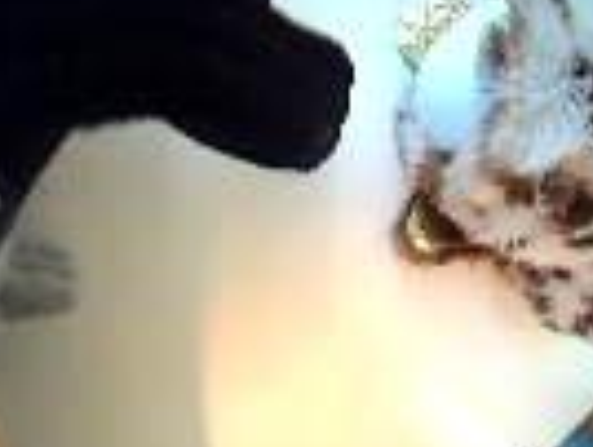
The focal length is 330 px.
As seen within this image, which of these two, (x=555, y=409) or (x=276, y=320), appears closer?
(x=276, y=320)

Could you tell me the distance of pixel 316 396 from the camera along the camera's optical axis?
102mm

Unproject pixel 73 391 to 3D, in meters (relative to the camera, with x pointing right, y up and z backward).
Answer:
(-0.062, -0.045, -0.072)

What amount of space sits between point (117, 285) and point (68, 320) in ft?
0.055

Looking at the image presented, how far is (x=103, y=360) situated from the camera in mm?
76

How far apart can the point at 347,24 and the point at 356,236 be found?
6.6cm

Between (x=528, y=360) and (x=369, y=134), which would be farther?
(x=528, y=360)

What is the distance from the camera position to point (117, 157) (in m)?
0.075

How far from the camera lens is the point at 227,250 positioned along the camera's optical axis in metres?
0.088

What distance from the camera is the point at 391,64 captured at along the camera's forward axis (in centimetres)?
10.3

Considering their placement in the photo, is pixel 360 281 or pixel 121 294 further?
pixel 360 281

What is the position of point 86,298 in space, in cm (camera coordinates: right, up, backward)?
(-5.4, -1.8, -7.4)

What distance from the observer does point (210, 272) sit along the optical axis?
86 millimetres

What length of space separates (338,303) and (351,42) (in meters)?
0.081

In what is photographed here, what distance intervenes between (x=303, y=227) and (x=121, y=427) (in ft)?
0.263

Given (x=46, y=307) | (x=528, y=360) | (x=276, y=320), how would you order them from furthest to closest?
1. (x=528, y=360)
2. (x=276, y=320)
3. (x=46, y=307)

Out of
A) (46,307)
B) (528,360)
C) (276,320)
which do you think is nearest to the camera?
(46,307)

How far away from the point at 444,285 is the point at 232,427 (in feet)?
0.302

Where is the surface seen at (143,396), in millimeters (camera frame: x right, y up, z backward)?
(-43, -48, -80)

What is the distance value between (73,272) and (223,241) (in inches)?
1.58

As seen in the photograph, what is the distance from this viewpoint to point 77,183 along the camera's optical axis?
71 millimetres

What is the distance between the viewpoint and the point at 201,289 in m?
0.086

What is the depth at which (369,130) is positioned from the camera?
10.2 centimetres
